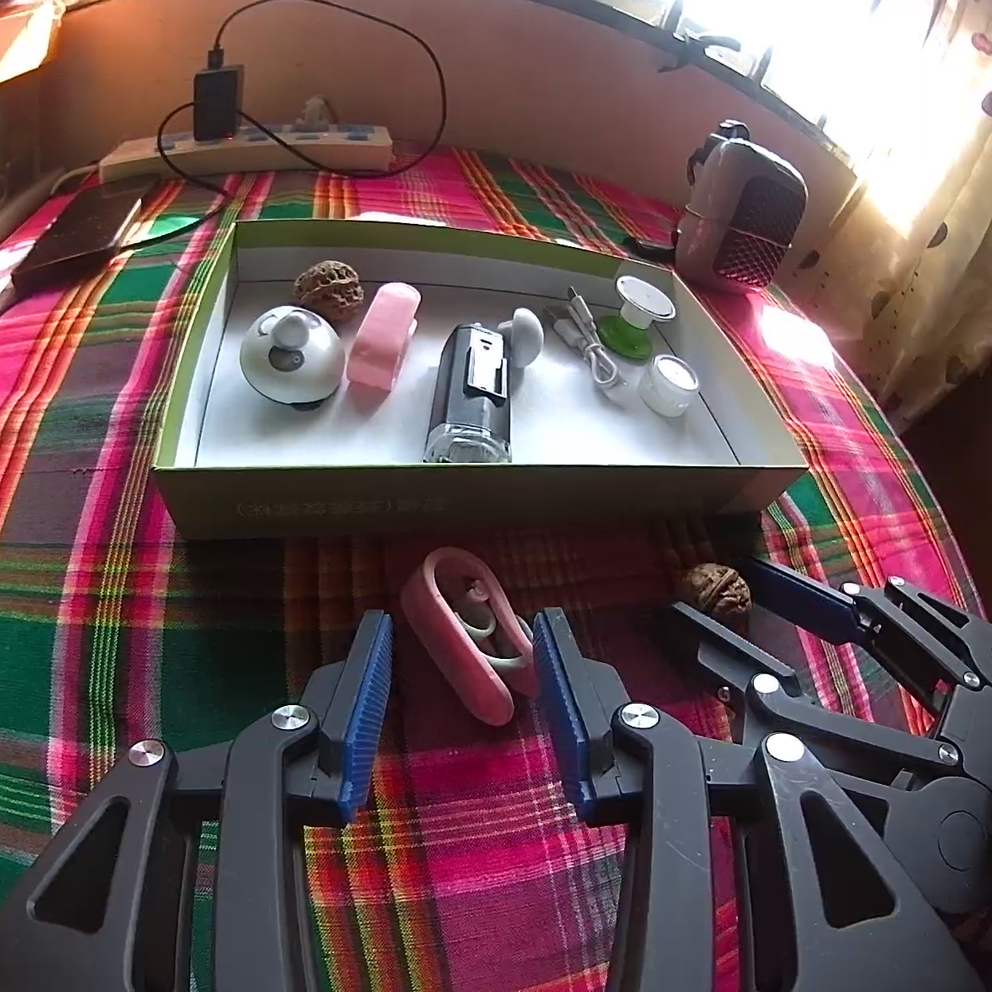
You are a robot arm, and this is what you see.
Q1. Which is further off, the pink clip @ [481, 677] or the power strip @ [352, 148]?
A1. the power strip

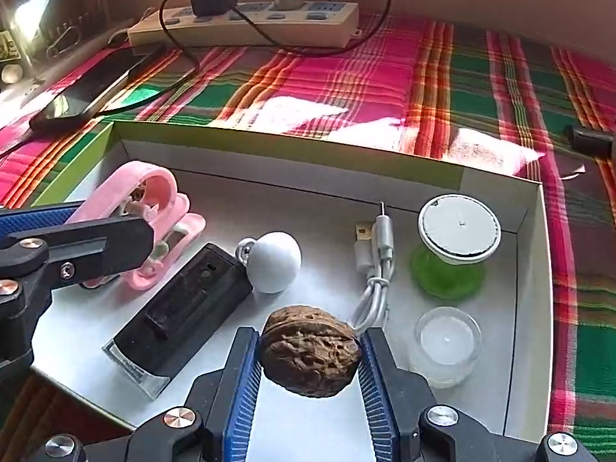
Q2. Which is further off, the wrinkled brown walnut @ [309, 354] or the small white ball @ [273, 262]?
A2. the small white ball

